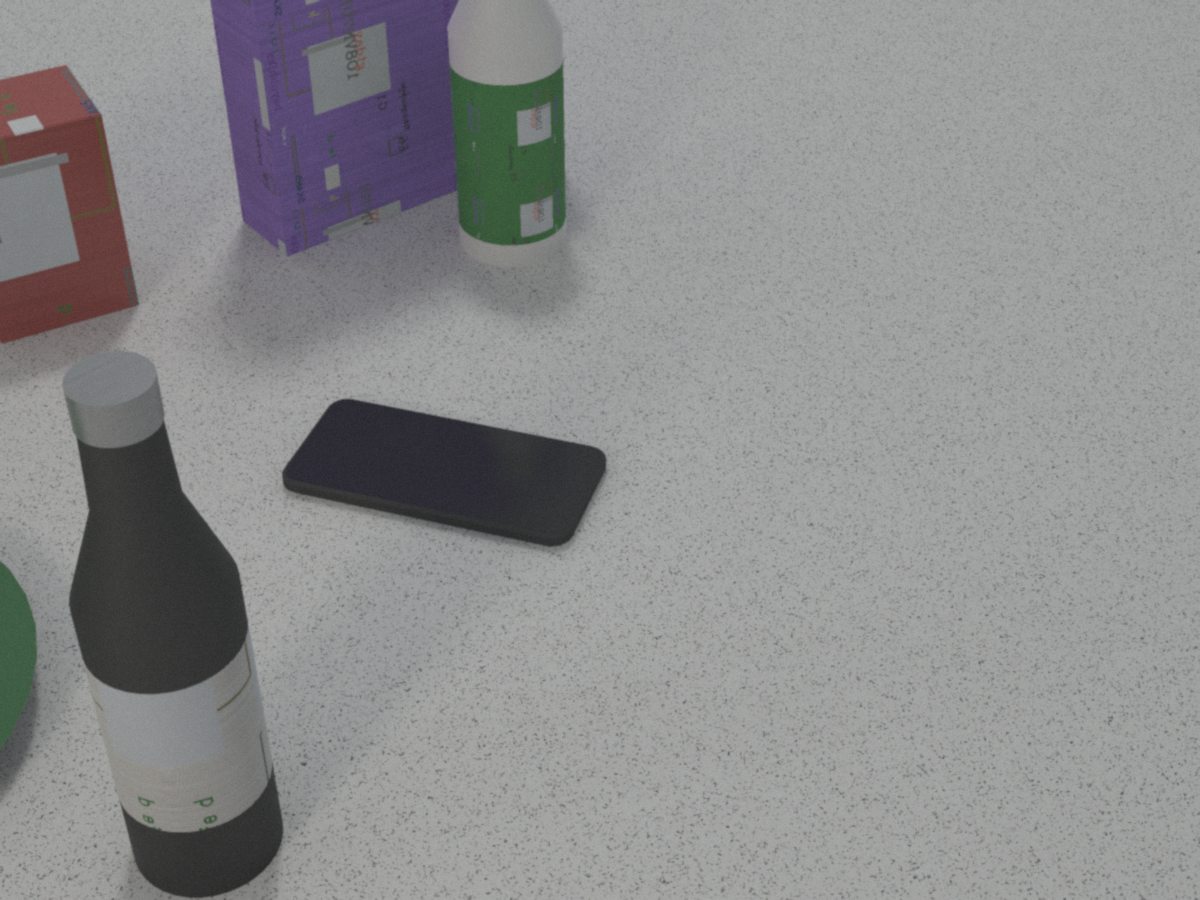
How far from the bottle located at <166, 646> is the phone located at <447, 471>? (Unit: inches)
11.5 inches
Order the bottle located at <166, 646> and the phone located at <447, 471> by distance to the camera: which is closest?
The bottle
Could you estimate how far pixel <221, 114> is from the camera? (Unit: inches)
47.2 inches
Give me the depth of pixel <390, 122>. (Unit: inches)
41.7 inches
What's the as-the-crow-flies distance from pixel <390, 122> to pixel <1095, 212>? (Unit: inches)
17.1 inches
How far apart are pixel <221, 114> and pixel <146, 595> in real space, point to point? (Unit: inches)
26.1 inches
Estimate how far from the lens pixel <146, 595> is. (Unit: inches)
23.8 inches
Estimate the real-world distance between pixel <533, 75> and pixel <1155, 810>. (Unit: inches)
19.9 inches
